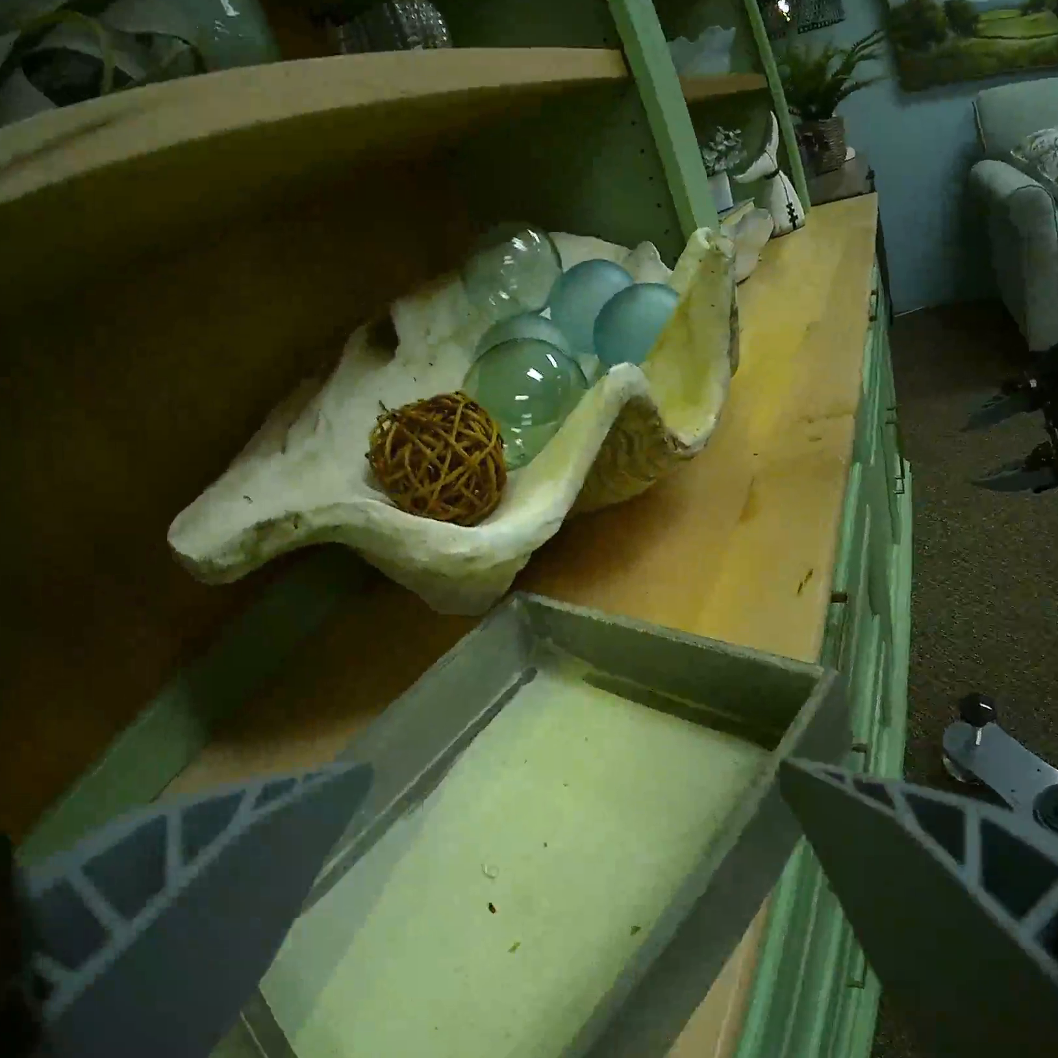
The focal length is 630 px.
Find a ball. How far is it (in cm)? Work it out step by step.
Position in the image: (632, 320)
Endpoints: (603, 364), (655, 283)
Apparent size = √((655 − 603)² + (364 − 283)²) = 96 px
Physical size ≈ 7.8 cm
Depth = focal length × physical size / apparent size = 630 × 7.8 / 96 = 51.2 cm
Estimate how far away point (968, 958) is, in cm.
6.4
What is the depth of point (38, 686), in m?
0.400
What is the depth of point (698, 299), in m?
0.420
